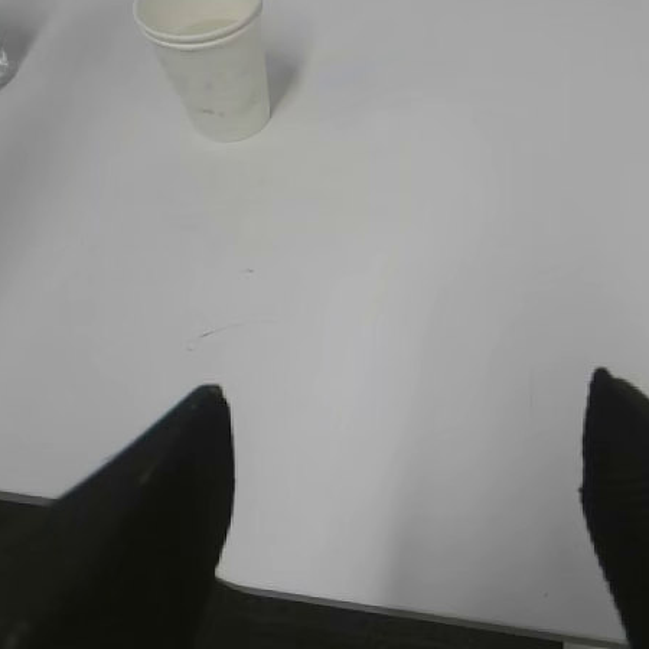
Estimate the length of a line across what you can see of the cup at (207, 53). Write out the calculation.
Actual size ~ 5.9 cm
Endpoints: (168, 76), (259, 25)
Apparent size = sqrt((259 - 168)**2 + (76 - 25)**2) = 104 px
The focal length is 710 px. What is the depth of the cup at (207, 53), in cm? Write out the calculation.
Distance from the camera = focal length * actual size / apparent size = 710 * 5.9 / 104 = 40.3 cm
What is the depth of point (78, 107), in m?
0.47
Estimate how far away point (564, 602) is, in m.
0.30
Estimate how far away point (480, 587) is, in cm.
30.7
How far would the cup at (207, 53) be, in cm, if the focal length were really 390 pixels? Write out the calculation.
Distance from the camera = focal length * actual size / apparent size = 390 * 5.9 / 104 = 22.1 cm
